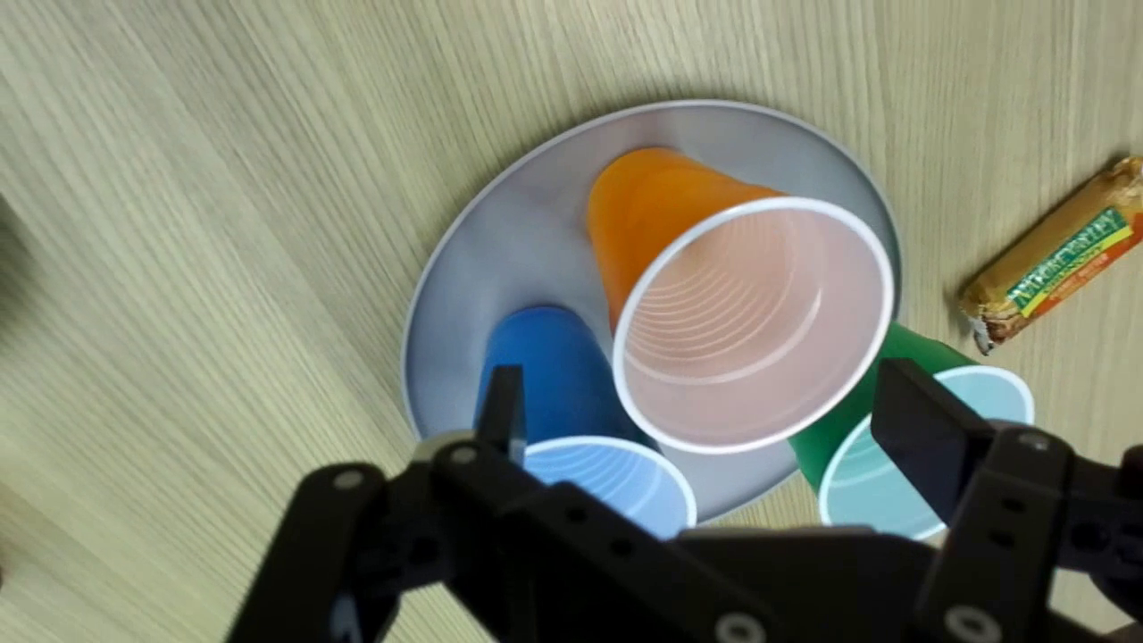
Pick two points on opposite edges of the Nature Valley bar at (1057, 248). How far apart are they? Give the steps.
Actual size ≈ 4.4 cm
Opposite edges: (1036, 221), (1085, 285)
Size in pixels = √((1085 − 1036)² + (285 − 221)²) = 81 px
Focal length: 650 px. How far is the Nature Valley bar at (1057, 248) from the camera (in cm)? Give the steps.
Distance from the camera = focal length × actual size / size in pixels = 650 × 4.4 / 81 = 35.3 cm
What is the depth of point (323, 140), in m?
0.265
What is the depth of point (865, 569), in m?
0.087
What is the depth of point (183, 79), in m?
0.244
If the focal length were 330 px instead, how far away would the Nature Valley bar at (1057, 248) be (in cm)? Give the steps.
Distance from the camera = focal length × actual size / size in pixels = 330 × 4.4 / 81 = 17.9 cm
